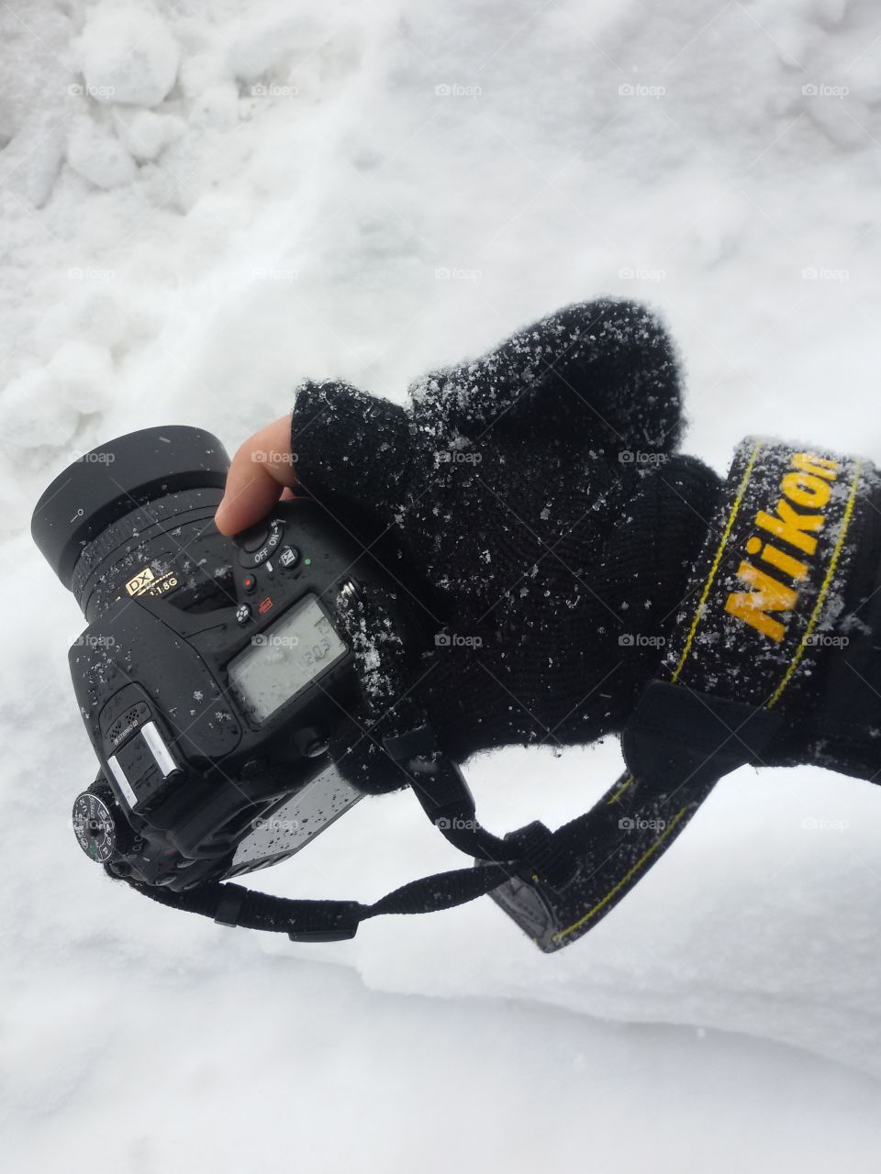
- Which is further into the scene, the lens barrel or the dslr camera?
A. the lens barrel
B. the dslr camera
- A
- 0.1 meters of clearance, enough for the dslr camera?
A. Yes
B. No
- B
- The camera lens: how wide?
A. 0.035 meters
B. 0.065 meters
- B
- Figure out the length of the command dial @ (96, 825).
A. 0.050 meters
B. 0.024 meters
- B
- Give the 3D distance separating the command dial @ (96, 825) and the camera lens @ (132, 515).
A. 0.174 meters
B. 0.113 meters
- B
